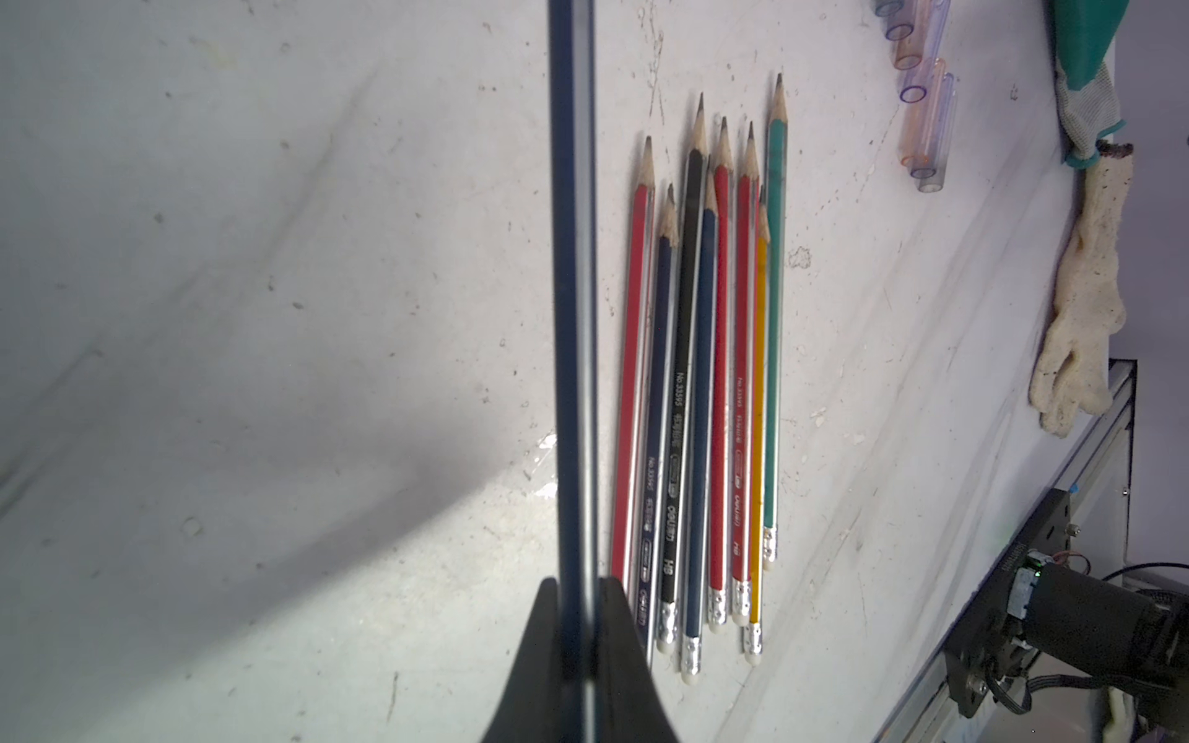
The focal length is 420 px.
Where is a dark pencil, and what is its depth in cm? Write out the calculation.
Position in the image: (695, 166)
Opposite edges: (666, 652), (700, 98)
Size in the image = √((700 - 666)² + (652 - 98)²) = 555 px
Real size ≈ 18.9 cm
Distance from the camera = focal length · real size / size in the image = 420 · 18.9 / 555 = 14.3 cm
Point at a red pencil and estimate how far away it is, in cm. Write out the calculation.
Position in the image: (720, 424)
Opposite edges: (718, 629), (725, 117)
Size in the image = √((725 - 718)² + (629 - 117)²) = 512 px
Real size ≈ 18.6 cm
Distance from the camera = focal length · real size / size in the image = 420 · 18.6 / 512 = 15.3 cm
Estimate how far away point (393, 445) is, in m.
0.11
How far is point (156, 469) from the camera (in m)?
0.09
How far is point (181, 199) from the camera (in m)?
0.09
